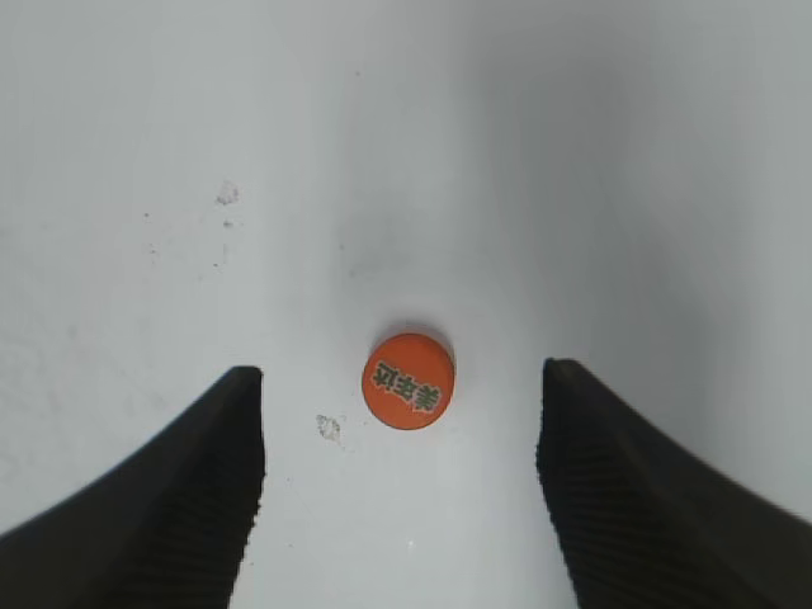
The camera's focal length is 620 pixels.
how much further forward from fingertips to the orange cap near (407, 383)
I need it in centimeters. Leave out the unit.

5.7

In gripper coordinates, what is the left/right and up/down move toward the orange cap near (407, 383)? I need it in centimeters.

right: 0.2 and down: 3.2

